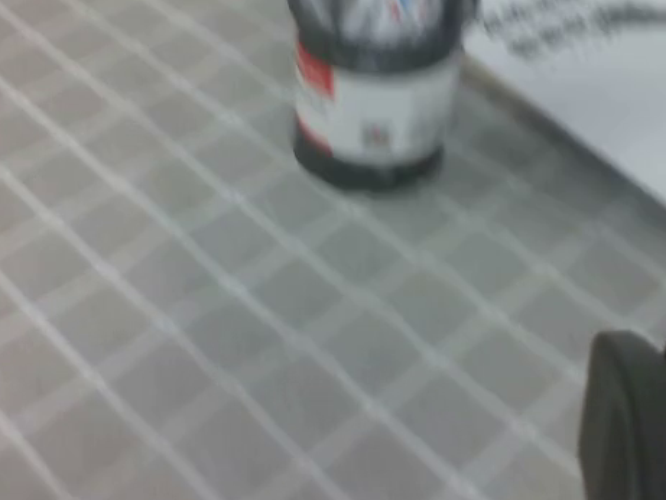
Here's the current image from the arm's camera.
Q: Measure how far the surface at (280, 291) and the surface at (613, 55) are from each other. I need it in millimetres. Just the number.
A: 230
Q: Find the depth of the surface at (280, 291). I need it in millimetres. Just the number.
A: 424
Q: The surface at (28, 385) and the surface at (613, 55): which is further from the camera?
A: surface at (613, 55)
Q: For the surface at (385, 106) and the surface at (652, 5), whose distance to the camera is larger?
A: surface at (652, 5)
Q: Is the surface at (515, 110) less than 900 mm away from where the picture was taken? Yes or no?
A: yes
